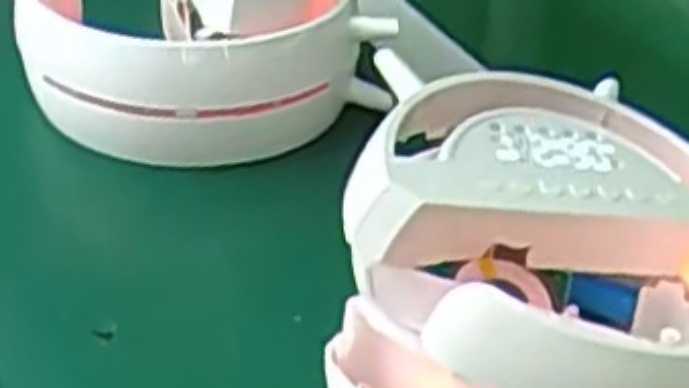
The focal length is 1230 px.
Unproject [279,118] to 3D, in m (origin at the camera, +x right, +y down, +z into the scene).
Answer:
(-0.029, -0.034, 0.556)

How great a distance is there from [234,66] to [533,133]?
0.494ft

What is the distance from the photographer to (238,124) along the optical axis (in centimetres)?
54.7

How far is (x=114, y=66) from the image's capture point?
21.16 inches

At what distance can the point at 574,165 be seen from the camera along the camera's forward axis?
1.422ft

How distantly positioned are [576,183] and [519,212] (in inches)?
1.25

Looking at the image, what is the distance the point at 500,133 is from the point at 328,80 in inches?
5.79

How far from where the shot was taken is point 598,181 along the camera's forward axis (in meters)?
0.43

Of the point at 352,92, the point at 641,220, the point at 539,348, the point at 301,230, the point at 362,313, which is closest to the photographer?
the point at 539,348

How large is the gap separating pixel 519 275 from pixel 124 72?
0.696 feet

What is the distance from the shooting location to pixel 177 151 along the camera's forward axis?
0.56 m

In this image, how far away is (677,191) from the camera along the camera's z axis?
0.44 metres

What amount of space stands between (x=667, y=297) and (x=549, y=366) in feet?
0.36

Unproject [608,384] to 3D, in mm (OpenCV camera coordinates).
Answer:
(77, 55, 357)

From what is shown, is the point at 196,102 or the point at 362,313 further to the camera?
the point at 196,102

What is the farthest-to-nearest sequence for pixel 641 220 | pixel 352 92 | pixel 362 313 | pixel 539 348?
pixel 352 92 → pixel 641 220 → pixel 362 313 → pixel 539 348

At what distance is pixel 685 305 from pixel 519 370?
121 millimetres

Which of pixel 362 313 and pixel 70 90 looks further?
pixel 70 90

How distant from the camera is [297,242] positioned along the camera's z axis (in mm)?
487

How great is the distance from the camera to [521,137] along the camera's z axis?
1.407ft

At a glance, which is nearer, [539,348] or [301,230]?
[539,348]

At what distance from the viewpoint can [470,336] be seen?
343 mm

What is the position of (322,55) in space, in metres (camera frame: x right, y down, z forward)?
(-0.010, -0.062, 0.550)
